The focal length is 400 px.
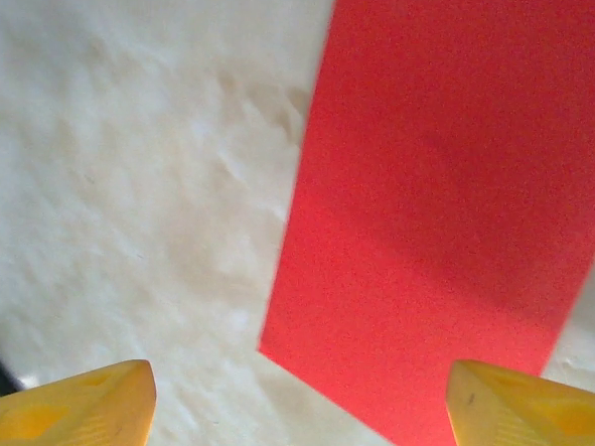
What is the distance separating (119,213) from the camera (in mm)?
218

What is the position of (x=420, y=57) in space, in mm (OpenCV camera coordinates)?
(39, -52, 125)

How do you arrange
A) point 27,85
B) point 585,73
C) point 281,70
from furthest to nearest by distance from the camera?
point 27,85 → point 281,70 → point 585,73

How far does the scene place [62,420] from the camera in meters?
0.065

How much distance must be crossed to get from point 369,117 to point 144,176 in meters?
0.123

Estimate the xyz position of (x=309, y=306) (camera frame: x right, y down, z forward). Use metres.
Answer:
(0.005, 0.033, 0.158)

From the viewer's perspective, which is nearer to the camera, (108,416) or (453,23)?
(108,416)

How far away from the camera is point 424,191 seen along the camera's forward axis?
12.9 cm

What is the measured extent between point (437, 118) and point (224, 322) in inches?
4.98

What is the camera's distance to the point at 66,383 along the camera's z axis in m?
0.077

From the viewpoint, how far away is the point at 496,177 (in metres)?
0.117

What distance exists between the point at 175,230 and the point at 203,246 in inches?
0.79

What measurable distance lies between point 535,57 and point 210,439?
0.691 feet

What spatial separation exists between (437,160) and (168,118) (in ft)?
0.414

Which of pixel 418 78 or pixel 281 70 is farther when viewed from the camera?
pixel 281 70

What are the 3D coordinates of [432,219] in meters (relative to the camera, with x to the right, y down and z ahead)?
(0.044, -0.001, 0.129)

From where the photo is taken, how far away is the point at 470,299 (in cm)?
12.5

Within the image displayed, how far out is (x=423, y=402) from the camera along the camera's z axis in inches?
5.39

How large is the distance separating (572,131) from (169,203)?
0.164 m

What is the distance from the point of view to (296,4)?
146 mm

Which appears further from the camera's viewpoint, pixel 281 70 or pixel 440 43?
pixel 281 70

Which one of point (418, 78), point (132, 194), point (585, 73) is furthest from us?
point (132, 194)

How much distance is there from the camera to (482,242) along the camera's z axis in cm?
12.1
